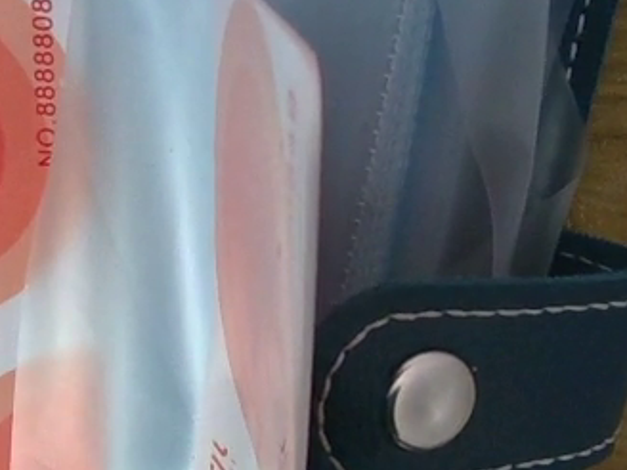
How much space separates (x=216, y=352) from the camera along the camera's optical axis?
0.343ft

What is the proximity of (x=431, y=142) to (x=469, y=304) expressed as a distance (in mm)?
25

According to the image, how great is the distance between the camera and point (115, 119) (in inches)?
3.96

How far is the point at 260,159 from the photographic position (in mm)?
87

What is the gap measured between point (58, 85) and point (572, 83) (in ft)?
0.217

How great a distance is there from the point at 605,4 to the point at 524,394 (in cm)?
4.5

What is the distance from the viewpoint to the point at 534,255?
9.2 centimetres

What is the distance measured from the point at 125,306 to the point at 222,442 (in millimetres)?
24

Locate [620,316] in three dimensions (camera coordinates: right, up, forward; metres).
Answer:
(0.031, -0.008, 0.077)

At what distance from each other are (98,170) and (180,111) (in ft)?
0.048

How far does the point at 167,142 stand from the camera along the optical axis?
0.327ft

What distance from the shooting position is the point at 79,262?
0.106 meters

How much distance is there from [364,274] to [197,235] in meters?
0.024

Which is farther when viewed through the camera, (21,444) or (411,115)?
(21,444)

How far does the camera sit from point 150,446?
0.368ft

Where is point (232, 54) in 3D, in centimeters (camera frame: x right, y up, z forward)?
(-1.0, 2.1, 9.2)

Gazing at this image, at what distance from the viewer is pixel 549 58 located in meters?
0.089

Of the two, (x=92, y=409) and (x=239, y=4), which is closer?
(x=239, y=4)

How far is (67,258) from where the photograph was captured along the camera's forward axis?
106mm

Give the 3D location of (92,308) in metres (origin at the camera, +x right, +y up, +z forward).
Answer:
(-0.032, -0.011, 0.107)
